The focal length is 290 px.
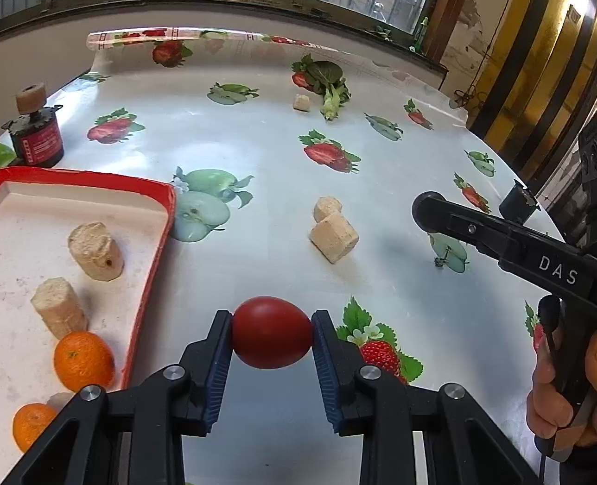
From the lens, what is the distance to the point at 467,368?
0.20 metres

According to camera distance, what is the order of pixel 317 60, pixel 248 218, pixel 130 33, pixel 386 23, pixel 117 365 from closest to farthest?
1. pixel 117 365
2. pixel 248 218
3. pixel 130 33
4. pixel 317 60
5. pixel 386 23

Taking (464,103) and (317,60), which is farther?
(464,103)

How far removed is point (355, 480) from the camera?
12.5 cm

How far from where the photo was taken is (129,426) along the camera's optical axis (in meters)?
0.06

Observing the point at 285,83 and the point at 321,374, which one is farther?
the point at 285,83

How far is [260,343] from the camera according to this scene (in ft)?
0.33

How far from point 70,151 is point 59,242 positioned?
140mm

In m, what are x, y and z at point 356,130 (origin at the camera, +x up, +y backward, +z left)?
(0.173, -0.414, -0.092)

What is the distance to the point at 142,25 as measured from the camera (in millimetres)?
813

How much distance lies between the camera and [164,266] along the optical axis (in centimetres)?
18.4

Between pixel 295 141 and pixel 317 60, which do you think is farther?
pixel 317 60

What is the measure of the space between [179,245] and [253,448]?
0.488ft

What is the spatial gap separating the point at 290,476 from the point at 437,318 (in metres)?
0.17

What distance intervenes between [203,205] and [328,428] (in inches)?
7.69

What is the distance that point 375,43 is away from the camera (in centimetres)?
102.7

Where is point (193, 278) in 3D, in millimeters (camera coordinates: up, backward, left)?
(-25, -186, 71)

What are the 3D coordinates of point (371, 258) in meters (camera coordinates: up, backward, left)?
(-0.014, -0.244, -0.064)

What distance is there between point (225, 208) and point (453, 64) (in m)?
1.48

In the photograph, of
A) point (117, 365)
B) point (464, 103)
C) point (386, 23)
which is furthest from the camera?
point (464, 103)

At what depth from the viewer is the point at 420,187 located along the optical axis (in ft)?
1.17

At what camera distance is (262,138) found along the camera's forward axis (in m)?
0.32

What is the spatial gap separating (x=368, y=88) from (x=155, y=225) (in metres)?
0.52
